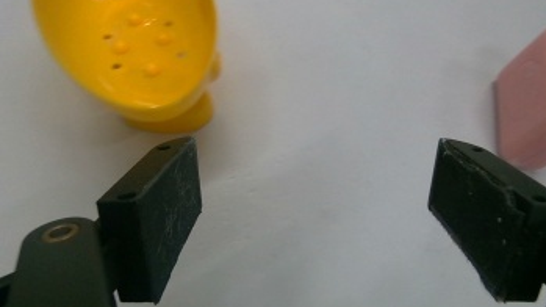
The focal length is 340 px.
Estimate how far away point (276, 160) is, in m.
0.184
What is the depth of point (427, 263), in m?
0.173
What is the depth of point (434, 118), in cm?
21.9
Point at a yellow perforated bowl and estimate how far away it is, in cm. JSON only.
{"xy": [129, 28], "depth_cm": 17.6}
